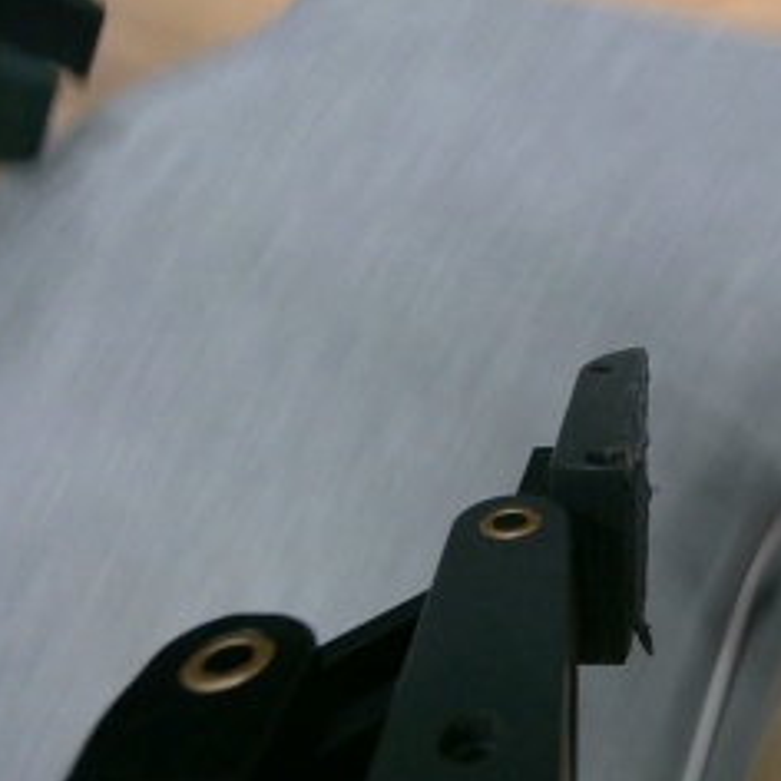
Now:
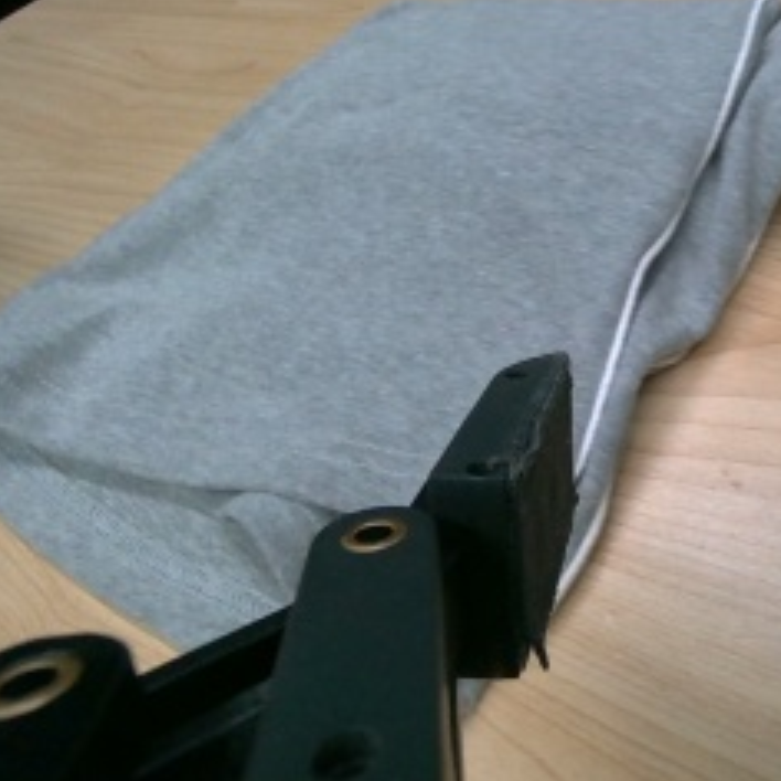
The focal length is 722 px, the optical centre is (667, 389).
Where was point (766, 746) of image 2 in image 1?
out of view
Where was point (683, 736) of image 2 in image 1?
out of view
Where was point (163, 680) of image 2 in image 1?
on the gripper
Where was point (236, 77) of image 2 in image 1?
out of view
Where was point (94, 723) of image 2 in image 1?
on the gripper
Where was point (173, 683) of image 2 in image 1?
on the gripper
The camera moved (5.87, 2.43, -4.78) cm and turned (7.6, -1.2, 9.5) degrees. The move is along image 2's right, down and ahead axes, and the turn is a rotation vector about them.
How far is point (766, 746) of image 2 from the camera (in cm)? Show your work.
Match in image 1: out of view, so can't triangulate
Estimated depth ≈ 14.3 cm
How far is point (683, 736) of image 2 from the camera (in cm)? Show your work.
Match in image 1: out of view, so can't triangulate
Estimated depth ≈ 14.7 cm
